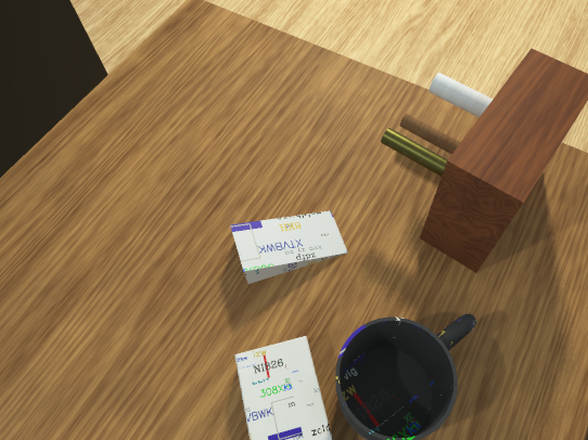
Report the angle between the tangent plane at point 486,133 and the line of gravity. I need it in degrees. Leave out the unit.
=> 90
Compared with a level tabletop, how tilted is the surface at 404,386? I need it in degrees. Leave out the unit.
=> 0
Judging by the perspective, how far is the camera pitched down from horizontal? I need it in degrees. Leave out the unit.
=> 61
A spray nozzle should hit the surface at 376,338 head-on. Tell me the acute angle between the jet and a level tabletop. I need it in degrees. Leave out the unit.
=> 4
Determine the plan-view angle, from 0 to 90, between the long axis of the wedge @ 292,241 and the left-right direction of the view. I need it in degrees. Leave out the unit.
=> 17
